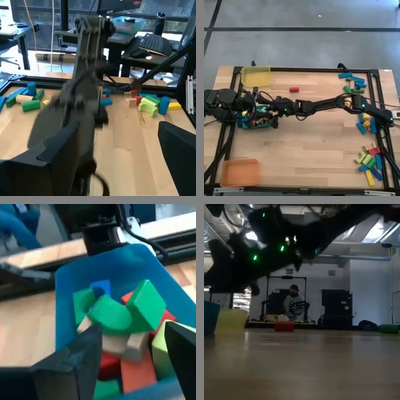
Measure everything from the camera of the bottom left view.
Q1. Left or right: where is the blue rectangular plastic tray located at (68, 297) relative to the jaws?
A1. Left!

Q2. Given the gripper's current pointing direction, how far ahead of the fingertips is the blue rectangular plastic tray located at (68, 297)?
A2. About 12.4 centimetres along the axis.

